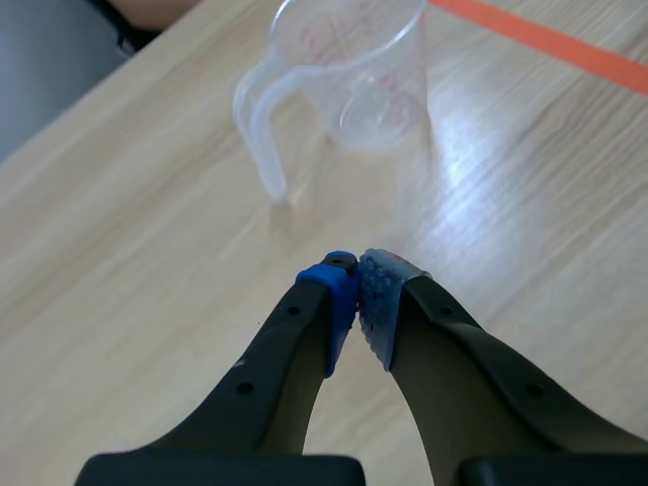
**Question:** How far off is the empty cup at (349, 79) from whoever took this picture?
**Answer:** Around 21.7 cm

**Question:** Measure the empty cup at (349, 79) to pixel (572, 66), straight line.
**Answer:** Around 15.8 cm

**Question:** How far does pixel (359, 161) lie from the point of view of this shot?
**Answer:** Around 28.1 cm

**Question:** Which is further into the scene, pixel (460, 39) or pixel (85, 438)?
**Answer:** Pixel (460, 39)

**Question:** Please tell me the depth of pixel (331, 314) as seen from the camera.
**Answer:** Around 10.6 cm

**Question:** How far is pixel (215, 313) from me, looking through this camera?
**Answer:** Around 26.4 cm

